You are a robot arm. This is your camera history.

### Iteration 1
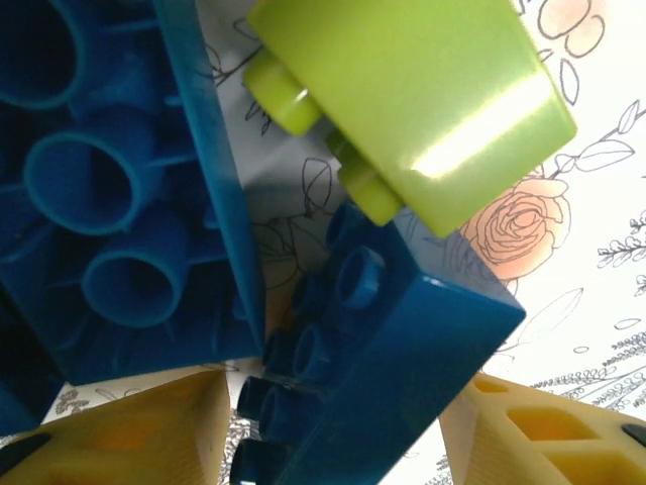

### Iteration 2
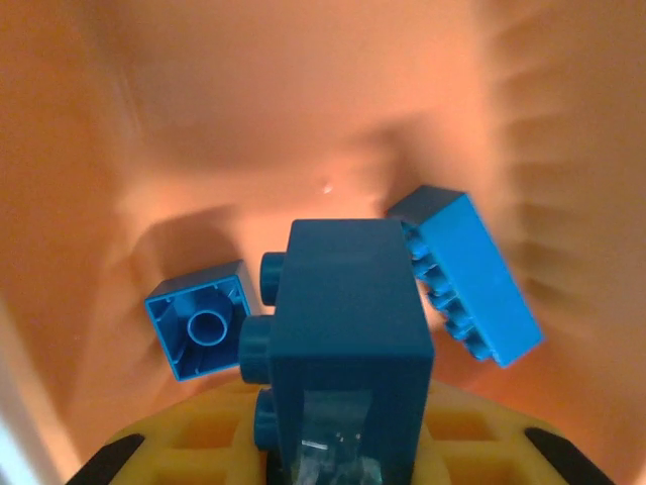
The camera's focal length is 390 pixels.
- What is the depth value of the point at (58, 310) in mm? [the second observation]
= 106
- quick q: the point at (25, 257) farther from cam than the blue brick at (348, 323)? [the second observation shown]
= yes
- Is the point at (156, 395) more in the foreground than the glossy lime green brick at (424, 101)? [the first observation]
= no
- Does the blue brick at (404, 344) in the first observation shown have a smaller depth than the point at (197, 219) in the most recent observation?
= yes
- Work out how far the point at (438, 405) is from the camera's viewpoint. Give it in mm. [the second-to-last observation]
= 62
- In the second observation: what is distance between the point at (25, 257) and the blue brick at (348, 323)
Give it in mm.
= 92
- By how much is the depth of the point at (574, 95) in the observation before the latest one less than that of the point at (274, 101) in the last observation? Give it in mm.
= 63
